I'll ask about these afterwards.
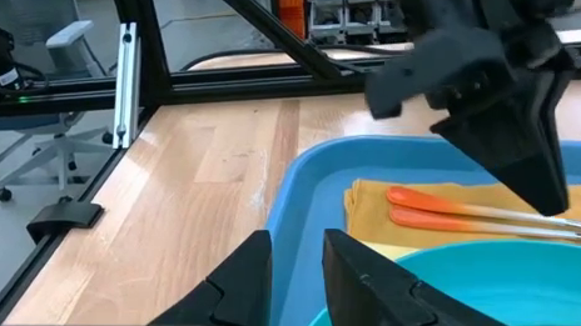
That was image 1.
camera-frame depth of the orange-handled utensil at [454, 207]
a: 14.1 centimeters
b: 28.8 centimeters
b
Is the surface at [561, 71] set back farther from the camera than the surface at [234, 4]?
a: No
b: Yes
a
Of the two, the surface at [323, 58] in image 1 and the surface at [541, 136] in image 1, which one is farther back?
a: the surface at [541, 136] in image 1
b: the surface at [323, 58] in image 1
b
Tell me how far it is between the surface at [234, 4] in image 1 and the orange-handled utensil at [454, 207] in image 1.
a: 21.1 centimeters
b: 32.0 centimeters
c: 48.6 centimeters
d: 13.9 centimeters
b
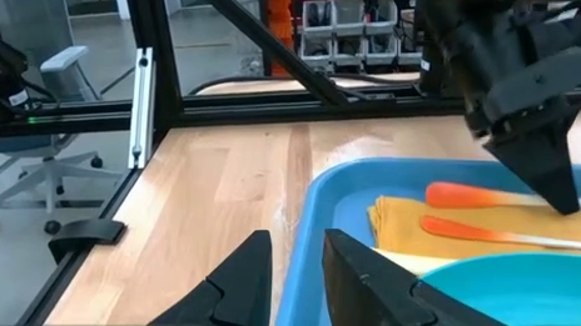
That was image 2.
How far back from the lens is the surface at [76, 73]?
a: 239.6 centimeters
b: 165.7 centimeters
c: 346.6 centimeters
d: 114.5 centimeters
b
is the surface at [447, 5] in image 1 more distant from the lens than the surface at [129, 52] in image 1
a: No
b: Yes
a
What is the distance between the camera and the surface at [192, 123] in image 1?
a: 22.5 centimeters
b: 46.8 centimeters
b
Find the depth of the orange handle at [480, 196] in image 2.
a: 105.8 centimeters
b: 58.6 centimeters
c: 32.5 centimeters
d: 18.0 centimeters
c
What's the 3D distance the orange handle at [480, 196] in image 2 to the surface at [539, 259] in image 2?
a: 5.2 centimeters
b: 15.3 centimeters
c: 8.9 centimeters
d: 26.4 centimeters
c
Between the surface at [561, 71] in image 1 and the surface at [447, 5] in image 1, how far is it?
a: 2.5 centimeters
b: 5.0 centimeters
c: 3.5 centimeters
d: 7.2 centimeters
d
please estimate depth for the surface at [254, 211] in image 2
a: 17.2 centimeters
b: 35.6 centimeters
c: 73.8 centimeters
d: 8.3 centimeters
b
